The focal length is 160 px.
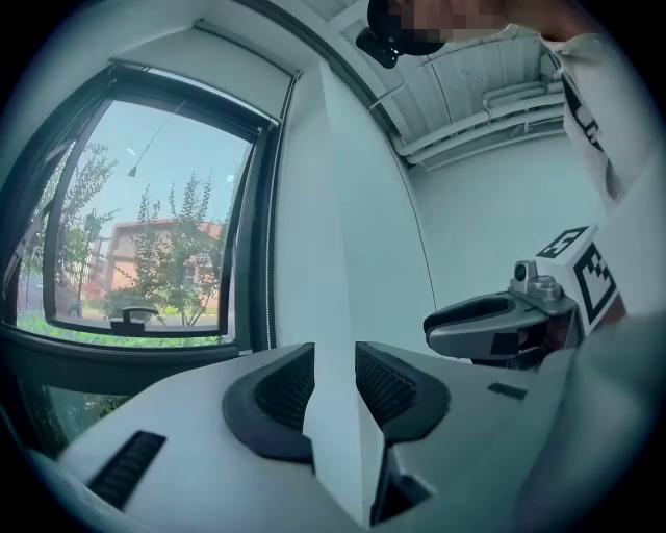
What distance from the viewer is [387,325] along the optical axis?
28.7 cm

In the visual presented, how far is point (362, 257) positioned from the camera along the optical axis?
26.6 cm

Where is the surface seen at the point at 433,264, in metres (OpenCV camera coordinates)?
(0.814, 0.001, 1.140)

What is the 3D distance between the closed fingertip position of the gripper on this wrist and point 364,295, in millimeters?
141

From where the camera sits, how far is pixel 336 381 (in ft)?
0.70

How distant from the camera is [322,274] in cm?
25.8

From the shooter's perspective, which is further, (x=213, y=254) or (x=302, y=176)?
(x=213, y=254)

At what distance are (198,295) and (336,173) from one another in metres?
0.56

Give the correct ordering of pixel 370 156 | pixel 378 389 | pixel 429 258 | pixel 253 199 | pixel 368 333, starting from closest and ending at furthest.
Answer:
pixel 378 389 → pixel 368 333 → pixel 253 199 → pixel 370 156 → pixel 429 258

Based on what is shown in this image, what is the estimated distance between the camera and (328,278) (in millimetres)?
247

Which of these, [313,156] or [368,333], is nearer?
[368,333]

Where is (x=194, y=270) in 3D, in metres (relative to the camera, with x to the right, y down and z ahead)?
(-0.461, 0.018, 0.418)

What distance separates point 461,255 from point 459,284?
0.28m

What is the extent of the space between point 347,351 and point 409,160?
77.05 inches

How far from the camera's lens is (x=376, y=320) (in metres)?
0.26

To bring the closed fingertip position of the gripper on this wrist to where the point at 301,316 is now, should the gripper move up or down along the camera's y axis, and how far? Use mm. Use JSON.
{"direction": "down", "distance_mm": 47}

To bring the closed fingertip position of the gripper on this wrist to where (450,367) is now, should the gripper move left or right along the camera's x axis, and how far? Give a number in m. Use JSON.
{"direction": "right", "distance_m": 0.042}

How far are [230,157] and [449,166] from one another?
7.014 feet

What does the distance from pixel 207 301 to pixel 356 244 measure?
527mm

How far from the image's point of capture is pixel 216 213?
465 mm

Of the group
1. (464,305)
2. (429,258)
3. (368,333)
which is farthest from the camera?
(429,258)

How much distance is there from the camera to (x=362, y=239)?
0.919 feet

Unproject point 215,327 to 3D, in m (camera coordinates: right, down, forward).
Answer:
(-0.411, 0.220, 0.453)

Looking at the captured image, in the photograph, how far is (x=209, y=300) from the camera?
1.471 feet

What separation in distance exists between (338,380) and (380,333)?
0.11 metres

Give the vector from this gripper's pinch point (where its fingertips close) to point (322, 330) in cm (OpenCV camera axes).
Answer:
(-2.6, 5.5, 13.5)
